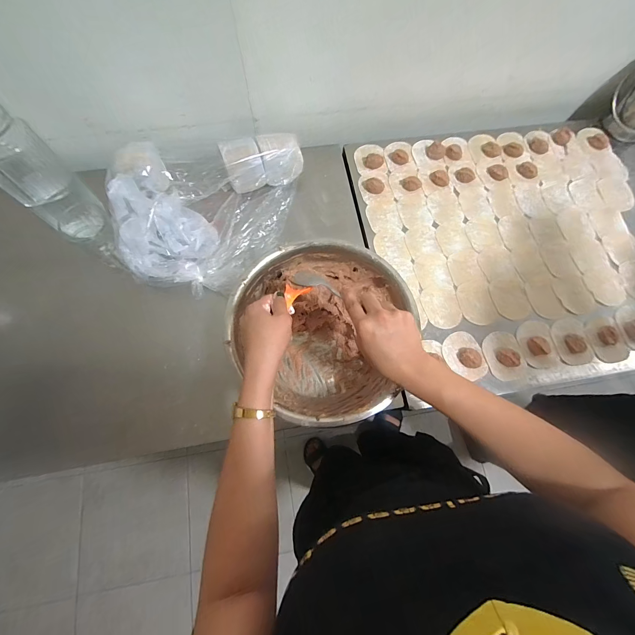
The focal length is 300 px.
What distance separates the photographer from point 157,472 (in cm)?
135.4

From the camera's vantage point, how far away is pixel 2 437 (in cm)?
131.3

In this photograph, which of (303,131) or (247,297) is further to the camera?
(303,131)

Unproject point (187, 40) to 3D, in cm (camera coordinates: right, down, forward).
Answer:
(-25.5, -54.4, 59.2)

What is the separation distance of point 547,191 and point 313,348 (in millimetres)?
645

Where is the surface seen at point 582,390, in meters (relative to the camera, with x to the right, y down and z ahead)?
(1.236, 0.339, 1.406)

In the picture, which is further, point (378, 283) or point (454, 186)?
point (454, 186)

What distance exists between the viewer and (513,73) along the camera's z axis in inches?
26.47

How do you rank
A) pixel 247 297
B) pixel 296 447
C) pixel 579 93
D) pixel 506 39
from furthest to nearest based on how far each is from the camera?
pixel 296 447, pixel 579 93, pixel 506 39, pixel 247 297

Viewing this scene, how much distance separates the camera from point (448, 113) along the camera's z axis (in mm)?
714

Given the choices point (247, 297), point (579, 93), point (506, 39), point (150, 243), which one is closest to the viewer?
point (247, 297)

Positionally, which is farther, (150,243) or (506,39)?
(506,39)

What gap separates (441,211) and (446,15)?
1.165ft

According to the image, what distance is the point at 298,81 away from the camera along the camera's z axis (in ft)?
2.143

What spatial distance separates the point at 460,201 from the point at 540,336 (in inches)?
12.93

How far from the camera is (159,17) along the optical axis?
1.856 ft

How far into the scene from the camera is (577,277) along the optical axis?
616 millimetres

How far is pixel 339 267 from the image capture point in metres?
0.534

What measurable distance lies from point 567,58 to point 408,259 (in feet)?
1.929

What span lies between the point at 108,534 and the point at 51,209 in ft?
4.213

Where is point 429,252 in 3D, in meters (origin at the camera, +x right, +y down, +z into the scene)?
(0.235, -0.136, 0.629)

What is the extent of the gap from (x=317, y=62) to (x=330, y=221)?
33.1 centimetres

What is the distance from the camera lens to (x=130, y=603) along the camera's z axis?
3.826 feet
